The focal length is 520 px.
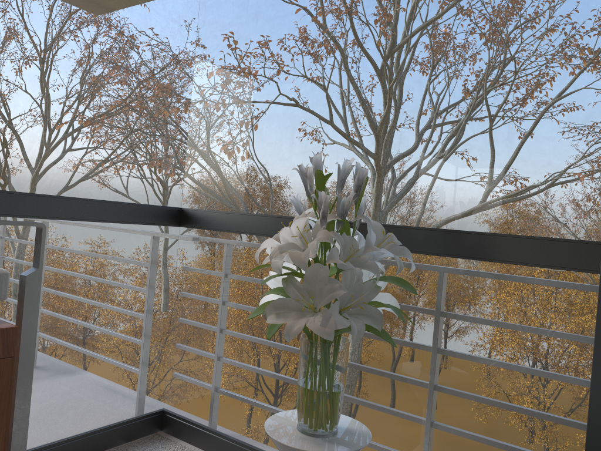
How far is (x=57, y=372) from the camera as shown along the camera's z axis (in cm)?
674

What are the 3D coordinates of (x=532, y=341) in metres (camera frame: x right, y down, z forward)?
(20.81, 10.89, 46.78)

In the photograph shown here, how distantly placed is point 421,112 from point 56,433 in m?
12.1

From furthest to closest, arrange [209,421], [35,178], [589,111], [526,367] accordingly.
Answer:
1. [35,178]
2. [209,421]
3. [526,367]
4. [589,111]

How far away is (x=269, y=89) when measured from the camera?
15.8ft

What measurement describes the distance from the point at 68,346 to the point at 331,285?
668 centimetres

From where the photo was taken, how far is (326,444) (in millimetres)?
1389

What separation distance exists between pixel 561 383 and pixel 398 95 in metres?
40.5

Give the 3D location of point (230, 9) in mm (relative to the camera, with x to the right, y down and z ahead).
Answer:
(-692, -2078, 5139)

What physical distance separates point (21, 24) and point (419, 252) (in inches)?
152

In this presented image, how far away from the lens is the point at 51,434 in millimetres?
5917

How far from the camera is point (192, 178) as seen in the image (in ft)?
50.1

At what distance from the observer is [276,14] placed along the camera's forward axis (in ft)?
15.6

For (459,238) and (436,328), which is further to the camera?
(436,328)

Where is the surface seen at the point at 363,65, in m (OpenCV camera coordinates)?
(0.52, -1.29, 4.33)

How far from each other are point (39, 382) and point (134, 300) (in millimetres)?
50715

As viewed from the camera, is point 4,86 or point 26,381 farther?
point 4,86

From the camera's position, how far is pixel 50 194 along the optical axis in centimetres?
421

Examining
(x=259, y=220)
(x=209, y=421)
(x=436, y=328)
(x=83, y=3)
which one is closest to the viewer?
(x=259, y=220)

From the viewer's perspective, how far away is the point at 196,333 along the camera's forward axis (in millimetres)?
50610

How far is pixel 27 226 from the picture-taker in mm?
20931

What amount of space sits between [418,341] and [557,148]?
1.57 metres

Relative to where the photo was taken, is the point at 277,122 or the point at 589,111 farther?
the point at 277,122
